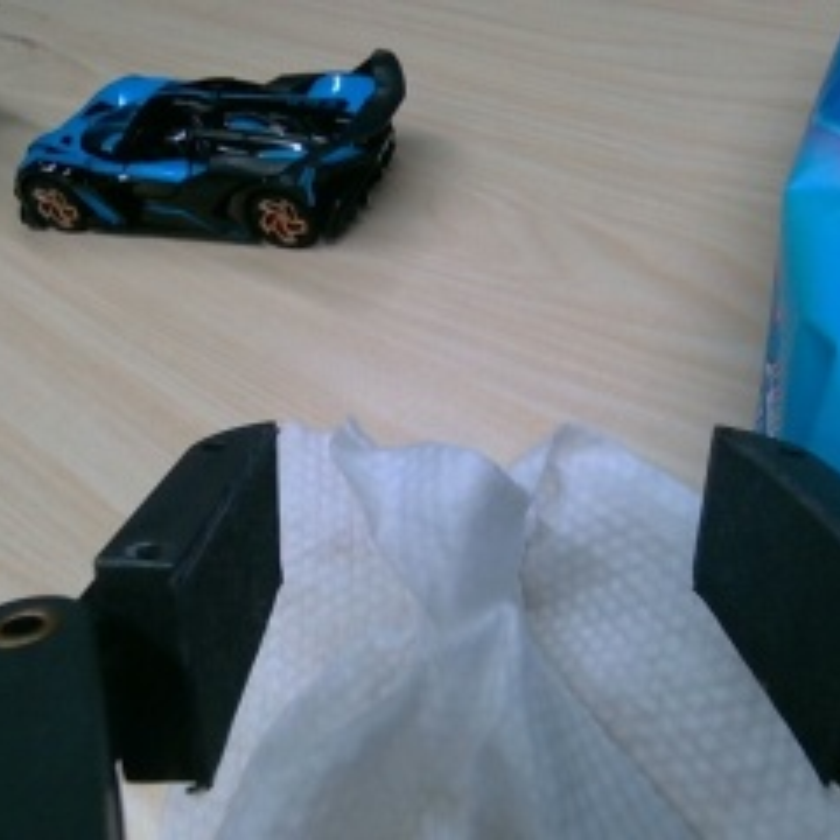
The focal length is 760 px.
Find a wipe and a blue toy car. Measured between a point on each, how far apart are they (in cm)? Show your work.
Wipe: at (502, 691), depth ≈ 13.5 cm
Blue toy car: at (229, 159), depth ≈ 23.8 cm
Difference in the image plane ≈ 15.0 cm
Depth difference = 23.8 - 13.5 = 10.3 cm
Straight-line distance = √(difference in the image plane² + depth difference²) = √(15.0² + 10.3²) = 18.2 cm
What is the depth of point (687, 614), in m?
0.15
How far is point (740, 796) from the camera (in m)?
0.13
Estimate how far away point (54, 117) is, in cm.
33.4
